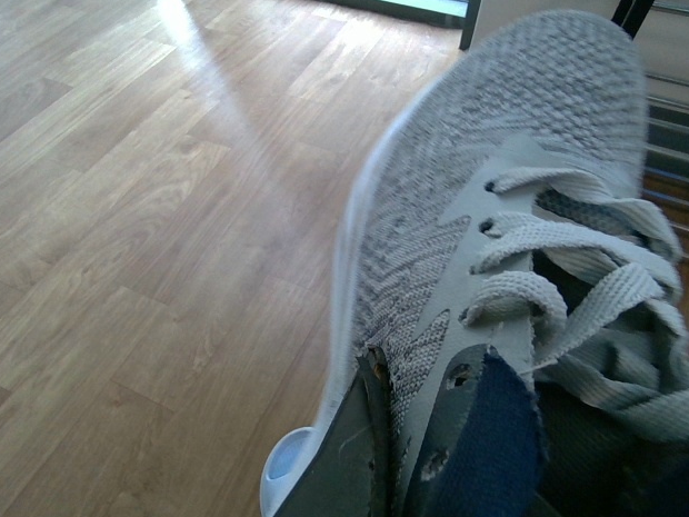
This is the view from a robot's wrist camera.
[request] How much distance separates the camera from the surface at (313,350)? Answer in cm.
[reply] Roughly 62.2cm.
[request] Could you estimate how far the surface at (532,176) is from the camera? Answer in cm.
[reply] Roughly 11.3cm.
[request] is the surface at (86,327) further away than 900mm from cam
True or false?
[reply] False.
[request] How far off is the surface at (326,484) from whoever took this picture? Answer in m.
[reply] Roughly 0.060m.
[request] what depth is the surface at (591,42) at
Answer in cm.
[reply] Roughly 15.5cm.
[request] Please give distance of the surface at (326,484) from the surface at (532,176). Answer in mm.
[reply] Roughly 90mm.
